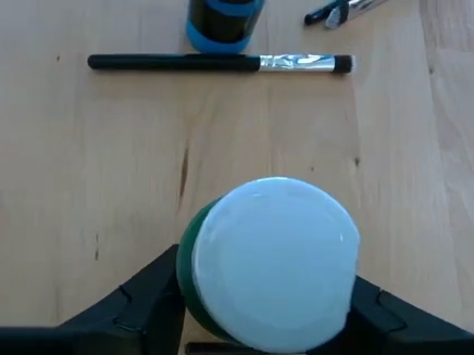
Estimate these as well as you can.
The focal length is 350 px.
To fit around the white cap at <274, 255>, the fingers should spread 2.6 centimeters.
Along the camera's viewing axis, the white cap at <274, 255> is 5.3 centimeters out.
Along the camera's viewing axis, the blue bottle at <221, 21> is 15.2 centimeters out.
